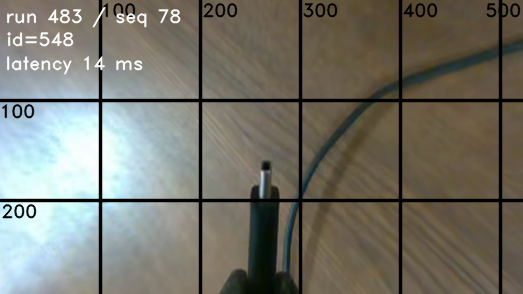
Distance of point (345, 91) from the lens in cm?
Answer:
Approximately 20.7 cm
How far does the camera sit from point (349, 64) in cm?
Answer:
Approximately 20.8 cm
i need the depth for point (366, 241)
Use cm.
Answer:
Approximately 19.5 cm
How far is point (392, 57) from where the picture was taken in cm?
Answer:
Approximately 20.0 cm
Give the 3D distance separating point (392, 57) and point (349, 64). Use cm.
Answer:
Approximately 2.2 cm
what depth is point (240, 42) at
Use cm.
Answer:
Approximately 23.5 cm
